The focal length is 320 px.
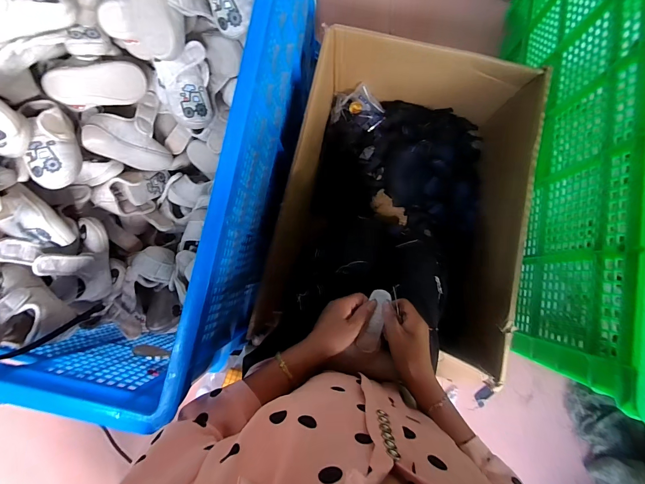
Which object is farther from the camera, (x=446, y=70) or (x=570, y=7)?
(x=446, y=70)

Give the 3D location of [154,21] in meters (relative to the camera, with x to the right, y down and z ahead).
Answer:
(-0.253, -0.332, 0.488)

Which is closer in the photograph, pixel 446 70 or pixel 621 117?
pixel 621 117

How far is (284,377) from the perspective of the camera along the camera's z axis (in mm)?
433

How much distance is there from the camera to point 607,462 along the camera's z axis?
83.7 centimetres

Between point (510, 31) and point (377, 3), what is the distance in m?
0.400

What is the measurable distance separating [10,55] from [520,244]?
35.52 inches

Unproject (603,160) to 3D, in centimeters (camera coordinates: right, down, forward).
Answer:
(44.5, -12.9, 51.4)

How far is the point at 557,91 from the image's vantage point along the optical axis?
670 millimetres

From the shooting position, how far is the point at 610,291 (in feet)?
1.535

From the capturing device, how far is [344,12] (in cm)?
103.7

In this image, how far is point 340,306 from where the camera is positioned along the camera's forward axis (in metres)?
0.483

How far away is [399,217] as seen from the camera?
0.944 metres

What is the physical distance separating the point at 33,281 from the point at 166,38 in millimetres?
426

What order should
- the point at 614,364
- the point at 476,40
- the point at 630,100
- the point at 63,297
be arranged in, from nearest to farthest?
1. the point at 614,364
2. the point at 630,100
3. the point at 63,297
4. the point at 476,40

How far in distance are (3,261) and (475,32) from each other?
4.566 feet

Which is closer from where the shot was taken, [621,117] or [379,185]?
[621,117]

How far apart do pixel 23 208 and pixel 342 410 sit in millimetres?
547

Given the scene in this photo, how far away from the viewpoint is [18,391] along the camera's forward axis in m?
0.400

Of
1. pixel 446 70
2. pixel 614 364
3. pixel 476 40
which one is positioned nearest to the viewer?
pixel 614 364

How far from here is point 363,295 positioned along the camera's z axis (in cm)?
50.4

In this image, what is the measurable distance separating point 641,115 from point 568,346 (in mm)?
356

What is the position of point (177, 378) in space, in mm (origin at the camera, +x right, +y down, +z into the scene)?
(-173, 163, 387)
